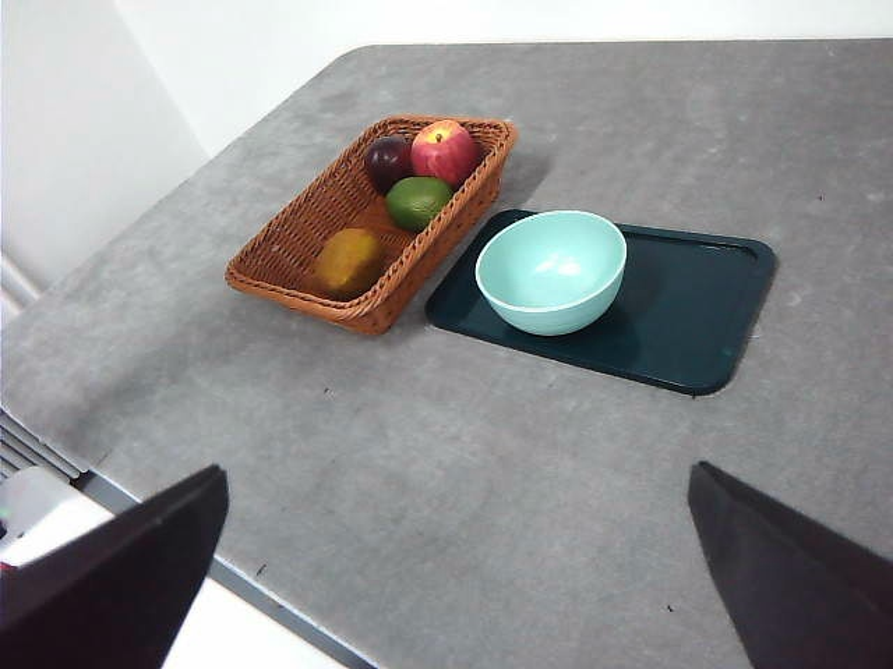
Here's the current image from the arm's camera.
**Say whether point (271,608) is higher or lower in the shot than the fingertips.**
In the shot, point (271,608) appears lower than the fingertips.

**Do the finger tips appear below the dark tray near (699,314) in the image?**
Yes.

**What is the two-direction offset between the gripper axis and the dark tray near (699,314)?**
The gripper should go 18.8 cm right and 9.2 cm down.

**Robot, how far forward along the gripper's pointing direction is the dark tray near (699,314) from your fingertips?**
35.8 cm or so.

